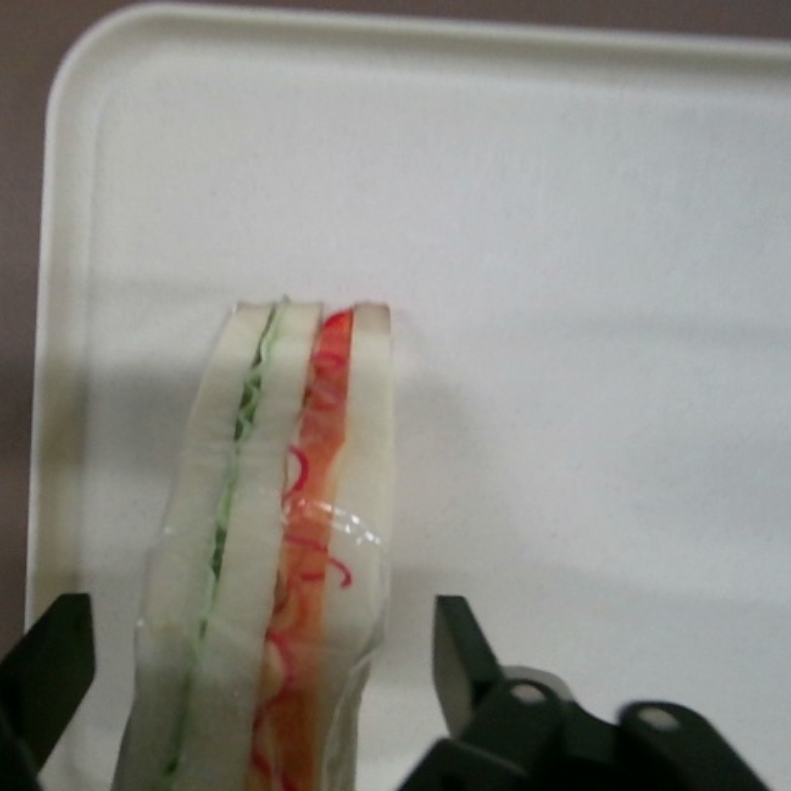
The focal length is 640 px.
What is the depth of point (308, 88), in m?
0.191
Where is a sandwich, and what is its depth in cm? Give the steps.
Pixel: (271, 544)
Opposite edges: (159, 534), (388, 568)
Size in the image = sqrt((388 - 159)^2 + (568 - 534)^2) = 232 px
Real size ≈ 5.2 cm
Distance = focal length * real size / size in the image = 640 * 5.2 / 232 = 14.3 cm
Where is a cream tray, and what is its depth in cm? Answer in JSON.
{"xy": [575, 330], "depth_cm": 19.5}
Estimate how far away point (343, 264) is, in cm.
19.6
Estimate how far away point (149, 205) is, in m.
0.197
